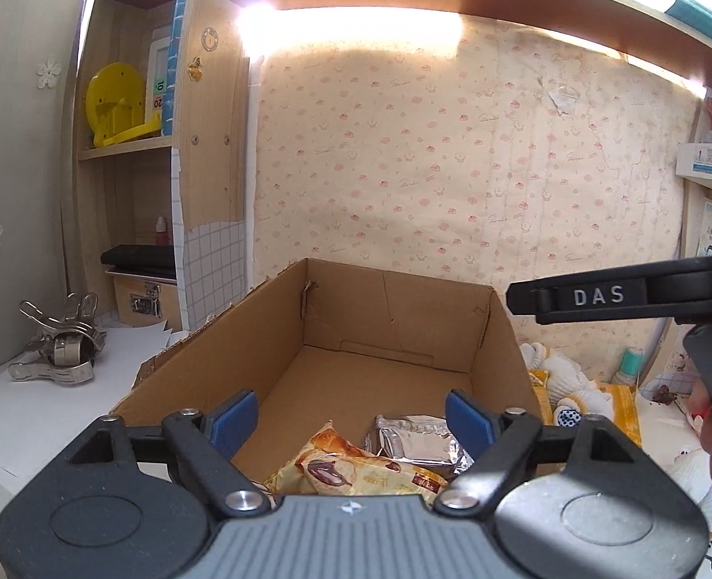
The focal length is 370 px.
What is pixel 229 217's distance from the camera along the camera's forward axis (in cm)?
43.2

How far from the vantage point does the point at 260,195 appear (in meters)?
0.450

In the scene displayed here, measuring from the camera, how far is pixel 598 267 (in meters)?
0.372

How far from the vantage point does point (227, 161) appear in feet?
1.331

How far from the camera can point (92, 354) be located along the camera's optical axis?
0.336 metres

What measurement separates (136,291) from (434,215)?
0.396 metres

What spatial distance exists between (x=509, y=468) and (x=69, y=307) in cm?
50.8

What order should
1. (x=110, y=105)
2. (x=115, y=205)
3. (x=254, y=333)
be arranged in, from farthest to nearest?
(x=115, y=205) → (x=110, y=105) → (x=254, y=333)

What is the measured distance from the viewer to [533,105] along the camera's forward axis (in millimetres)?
336

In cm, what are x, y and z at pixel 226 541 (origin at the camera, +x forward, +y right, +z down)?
(4.5, -2.0, 3.9)

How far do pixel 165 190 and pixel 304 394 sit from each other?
0.355m

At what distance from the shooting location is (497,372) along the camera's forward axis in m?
0.303

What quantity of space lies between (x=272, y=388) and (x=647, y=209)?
48.7cm

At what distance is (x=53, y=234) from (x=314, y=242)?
351 mm

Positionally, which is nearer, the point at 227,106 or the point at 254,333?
the point at 254,333

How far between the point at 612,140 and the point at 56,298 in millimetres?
731

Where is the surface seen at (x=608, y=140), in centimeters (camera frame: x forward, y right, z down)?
(32.2, 29.0, -17.5)

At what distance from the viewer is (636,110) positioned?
295 millimetres

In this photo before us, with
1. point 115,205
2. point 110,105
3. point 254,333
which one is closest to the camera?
point 254,333

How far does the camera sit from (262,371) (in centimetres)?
33.7

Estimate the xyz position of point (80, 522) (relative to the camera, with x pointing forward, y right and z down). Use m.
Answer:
(0.040, -0.048, 0.040)

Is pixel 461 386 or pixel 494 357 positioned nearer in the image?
pixel 494 357
